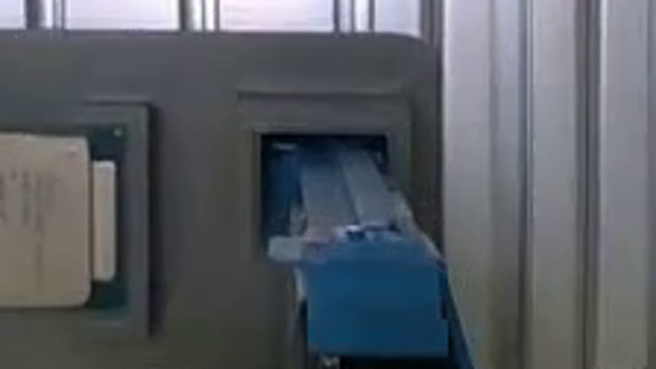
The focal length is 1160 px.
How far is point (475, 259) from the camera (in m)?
0.296
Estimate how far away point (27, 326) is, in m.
0.292
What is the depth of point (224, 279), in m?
0.290
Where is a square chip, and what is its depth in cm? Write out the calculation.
Location: (19, 218)
Opposite edges: (16, 130), (16, 308)
Span in the image = 308 - 130 = 178 px
True span ≈ 4.3 cm
Distance from the camera = focal length × true span / span in the image = 1160 × 4.3 / 178 = 28.0 cm
